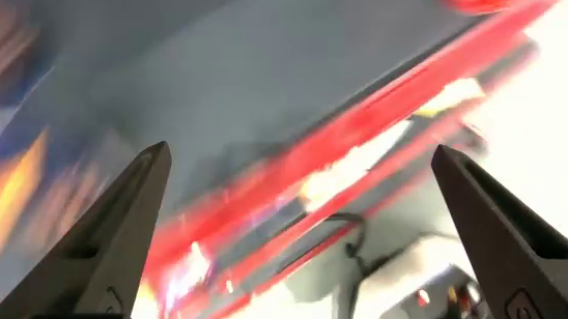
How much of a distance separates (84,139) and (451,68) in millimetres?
309

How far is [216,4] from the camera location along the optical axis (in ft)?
1.011

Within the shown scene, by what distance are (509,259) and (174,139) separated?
0.229 m

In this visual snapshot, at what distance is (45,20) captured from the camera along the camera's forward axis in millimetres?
312

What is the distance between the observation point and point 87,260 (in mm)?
74

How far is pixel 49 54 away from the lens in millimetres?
293

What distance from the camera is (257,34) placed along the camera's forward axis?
29.4 centimetres

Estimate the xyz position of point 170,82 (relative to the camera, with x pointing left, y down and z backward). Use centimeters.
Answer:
(9.5, -6.4, -28.0)

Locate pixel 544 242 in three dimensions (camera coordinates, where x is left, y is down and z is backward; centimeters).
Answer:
(-6.5, 2.1, -8.5)

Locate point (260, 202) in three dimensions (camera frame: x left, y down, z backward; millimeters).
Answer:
(18, 33, -259)

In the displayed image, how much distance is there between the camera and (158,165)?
0.113 metres

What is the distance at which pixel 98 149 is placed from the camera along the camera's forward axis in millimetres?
258

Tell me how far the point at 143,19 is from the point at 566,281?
0.337 meters

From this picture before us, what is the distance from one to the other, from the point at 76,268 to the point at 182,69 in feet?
0.781

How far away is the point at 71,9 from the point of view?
0.315m

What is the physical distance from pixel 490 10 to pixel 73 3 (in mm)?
377

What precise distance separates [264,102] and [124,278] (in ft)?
0.658

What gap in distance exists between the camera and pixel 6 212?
9.72 inches
